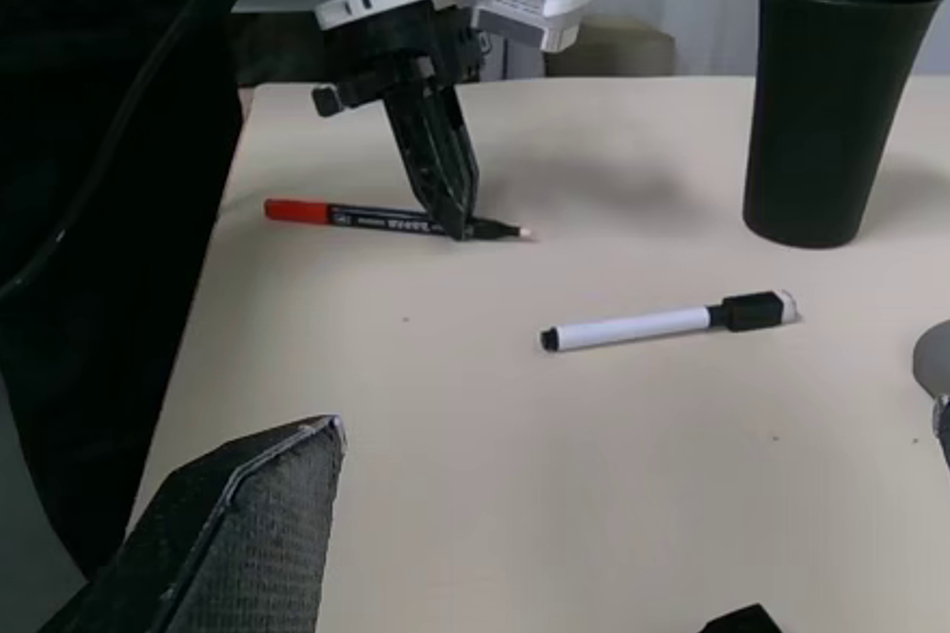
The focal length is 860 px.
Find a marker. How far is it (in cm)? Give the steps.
Position in the image: (754, 312)
Edge pixels: (543, 342), (795, 306)
Span in the image = sqrt((795 - 543)**2 + (342 - 306)**2) = 255 px
Physical span ~ 10.9 cm
Depth = focal length * physical span / span in the image = 860 * 10.9 / 255 = 36.8 cm
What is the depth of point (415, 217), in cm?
42.6
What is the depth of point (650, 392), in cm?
32.3
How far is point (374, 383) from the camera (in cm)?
32.1
